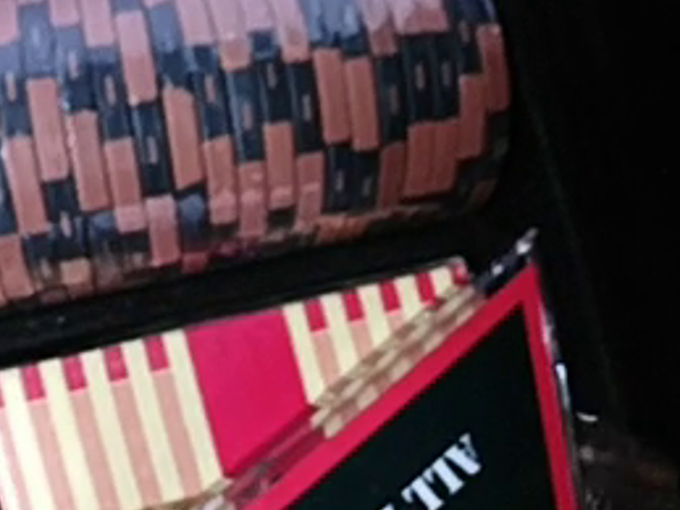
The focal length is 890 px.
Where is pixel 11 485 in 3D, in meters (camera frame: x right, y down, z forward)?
(-0.039, 0.027, 0.098)

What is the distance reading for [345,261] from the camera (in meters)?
0.116

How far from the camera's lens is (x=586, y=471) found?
0.348 feet

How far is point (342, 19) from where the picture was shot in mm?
98

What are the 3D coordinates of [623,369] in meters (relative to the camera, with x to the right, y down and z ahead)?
(0.035, 0.014, 0.106)

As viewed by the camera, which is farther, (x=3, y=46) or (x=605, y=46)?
(x=605, y=46)

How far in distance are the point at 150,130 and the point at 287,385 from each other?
0.118ft

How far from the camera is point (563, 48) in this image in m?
0.109

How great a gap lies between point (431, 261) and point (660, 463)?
0.130 feet

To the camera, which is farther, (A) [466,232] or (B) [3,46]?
(A) [466,232]

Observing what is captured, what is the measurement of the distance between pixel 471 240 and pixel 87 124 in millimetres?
52

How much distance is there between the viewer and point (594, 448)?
106 millimetres

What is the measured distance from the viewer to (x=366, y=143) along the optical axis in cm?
9.9

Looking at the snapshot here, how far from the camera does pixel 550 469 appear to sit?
0.105 meters

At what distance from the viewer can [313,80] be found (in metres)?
0.096

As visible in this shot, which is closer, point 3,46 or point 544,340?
point 3,46

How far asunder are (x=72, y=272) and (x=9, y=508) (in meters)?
0.029

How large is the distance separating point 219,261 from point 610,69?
55 millimetres

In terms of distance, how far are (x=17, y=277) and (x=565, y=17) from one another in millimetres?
74

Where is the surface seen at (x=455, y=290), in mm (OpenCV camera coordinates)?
(15, 5, 114)

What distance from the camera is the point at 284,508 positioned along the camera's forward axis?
97 millimetres
